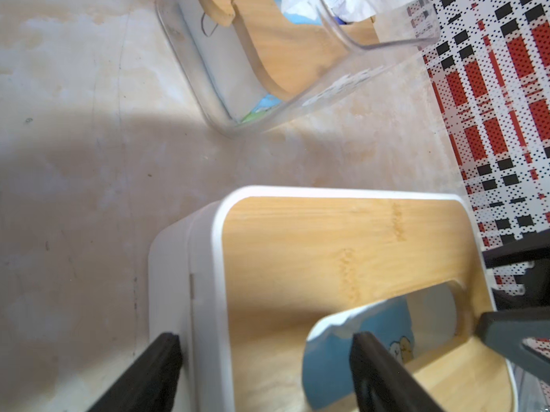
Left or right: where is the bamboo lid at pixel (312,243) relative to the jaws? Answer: right
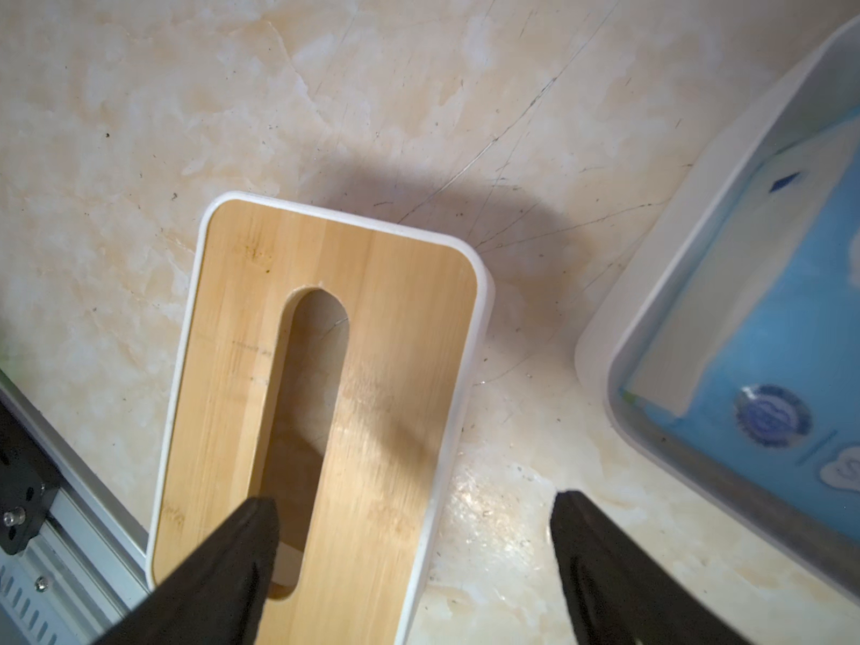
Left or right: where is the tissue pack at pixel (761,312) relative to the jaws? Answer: right
